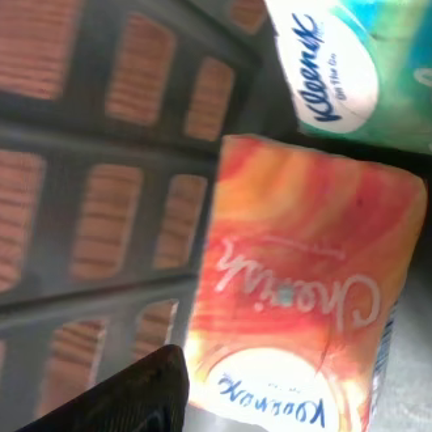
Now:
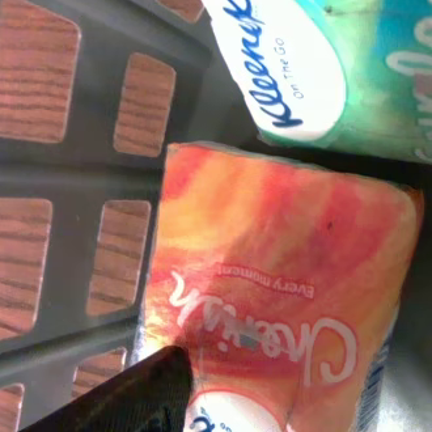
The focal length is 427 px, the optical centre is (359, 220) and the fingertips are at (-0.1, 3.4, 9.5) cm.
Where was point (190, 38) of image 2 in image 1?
[248, 47]
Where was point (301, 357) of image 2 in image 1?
[333, 309]
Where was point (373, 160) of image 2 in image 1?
[393, 151]
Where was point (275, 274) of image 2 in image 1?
[313, 241]
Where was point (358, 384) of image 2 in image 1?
[380, 327]
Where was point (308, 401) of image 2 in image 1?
[341, 343]
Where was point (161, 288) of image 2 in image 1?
[212, 254]
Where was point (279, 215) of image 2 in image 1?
[318, 194]
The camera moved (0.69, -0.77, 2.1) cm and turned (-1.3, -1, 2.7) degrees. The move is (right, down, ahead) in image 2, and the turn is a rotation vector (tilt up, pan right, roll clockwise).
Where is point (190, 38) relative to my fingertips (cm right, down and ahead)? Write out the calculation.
Match in image 1: (248, 47)
Lens distortion: small
Without the rotation = (248, 47) rotated by (1.3, 1, -2.7) degrees = (247, 42)
Shift in x = 247 - 190 = 57 px
Pixels from centre = 247 - 359 = -112 px
Depth = (focal length * move right - pixels from centre * move ahead) / shift = (427 * 0.69 - (-112) * 2.1) / 57 = (294.63 - (-235.2)) / 57 = 529.83 / 57 = 9.3 cm
Right of the camera = (x - centre x) * depth / focal length = (190 - 359) * 9.3 / 427 = -3.7 cm
Down from the camera = (y - centre y) * depth / focal length = (38 - 220) * 9.3 / 427 = -4.0 cm
From the fingertips = (right, down, depth) - fingertips = (-3.7, -4.0, 9.3) - (-0.1, 3.4, 9.5) = (-3.6, -7.4, -0.2) cm
Between the fingers? no
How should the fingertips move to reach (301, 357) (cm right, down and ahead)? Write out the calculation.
Match in image 1: (333, 309)
Lens distortion: small
Without the rotation = (333, 309) rotated by (1.3, 1, -2.7) degrees = (345, 300)
Shift in y = 300 - 357 = -57 px
Pixels from centre = 300 - 220 = 80 px
Depth = (focal length * move down - pixels from centre * move ahead) / shift = (427 * (-0.77) - 80 * 2.1) / (-57) = (-328.79 - 168) / (-57) = -496.79 / (-57) = 8.7 cm
Right of the camera = (x - centre x) * depth / focal length = (301 - 359) * 8.7 / 427 = -1.2 cm
Down from the camera = (y - centre y) * depth / focal length = (357 - 220) * 8.7 / 427 = 2.8 cm
From the fingertips = (right, down, depth) - fingertips = (-1.2, 2.8, 8.7) - (-0.1, 3.4, 9.5) = (-1.1, -0.6, -0.8) cm
Between the fingers? yes
